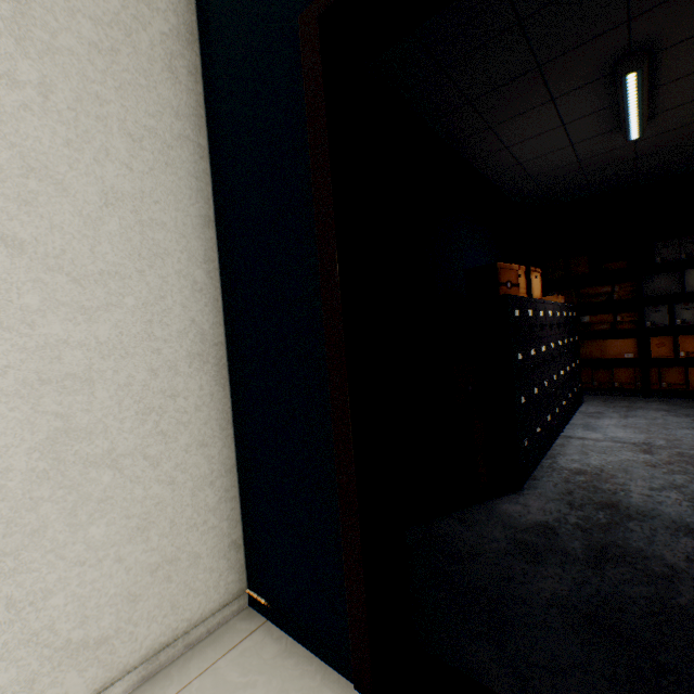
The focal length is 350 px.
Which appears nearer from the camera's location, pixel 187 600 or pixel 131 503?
pixel 131 503

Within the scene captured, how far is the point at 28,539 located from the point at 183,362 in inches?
26.5

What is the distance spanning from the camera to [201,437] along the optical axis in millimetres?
1405

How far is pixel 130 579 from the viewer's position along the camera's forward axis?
119cm

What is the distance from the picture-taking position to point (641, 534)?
1.78m

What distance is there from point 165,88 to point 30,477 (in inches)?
57.4

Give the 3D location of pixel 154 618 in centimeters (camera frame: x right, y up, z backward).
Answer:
(-69, -97, -124)

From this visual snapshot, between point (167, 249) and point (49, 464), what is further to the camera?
point (167, 249)

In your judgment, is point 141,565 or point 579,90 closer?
point 141,565

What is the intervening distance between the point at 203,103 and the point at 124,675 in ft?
7.12

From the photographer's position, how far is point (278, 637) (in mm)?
1336

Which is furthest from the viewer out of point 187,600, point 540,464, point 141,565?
point 540,464

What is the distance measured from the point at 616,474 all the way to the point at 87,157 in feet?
11.3

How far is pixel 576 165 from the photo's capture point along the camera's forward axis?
410 centimetres

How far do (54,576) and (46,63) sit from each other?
5.19ft

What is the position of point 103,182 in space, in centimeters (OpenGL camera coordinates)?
(-84, 56, -119)

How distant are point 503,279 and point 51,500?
2.87 metres

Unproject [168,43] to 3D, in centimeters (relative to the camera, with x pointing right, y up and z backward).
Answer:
(-71, 121, -138)

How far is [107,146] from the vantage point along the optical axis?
1.21 m

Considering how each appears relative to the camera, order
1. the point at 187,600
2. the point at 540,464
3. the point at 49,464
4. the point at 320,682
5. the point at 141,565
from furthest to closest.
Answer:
the point at 540,464 → the point at 187,600 → the point at 141,565 → the point at 320,682 → the point at 49,464

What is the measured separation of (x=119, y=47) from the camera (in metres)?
1.25

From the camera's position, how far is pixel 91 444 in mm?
1129

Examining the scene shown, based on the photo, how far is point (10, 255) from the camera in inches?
39.6
